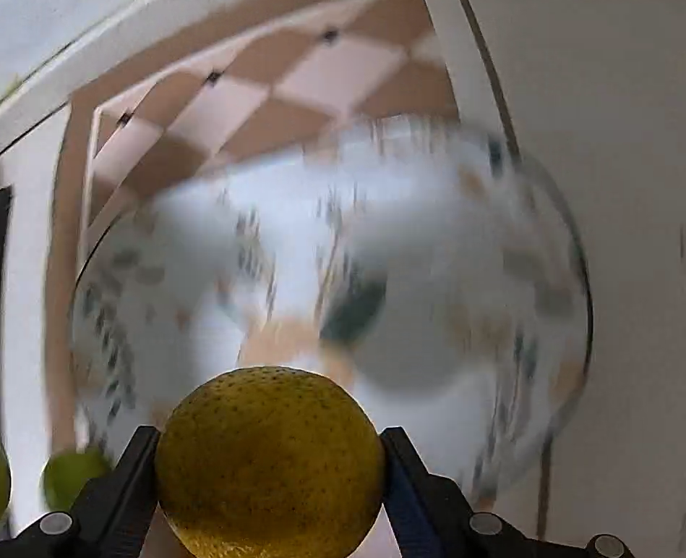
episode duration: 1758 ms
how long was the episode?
1758 ms
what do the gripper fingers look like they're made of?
dark plastic or rubber
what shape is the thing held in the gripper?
round, slightly squashed
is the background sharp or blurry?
blurry, looks like motion blur
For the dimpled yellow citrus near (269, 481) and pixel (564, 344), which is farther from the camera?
pixel (564, 344)
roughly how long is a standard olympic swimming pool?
50 metres
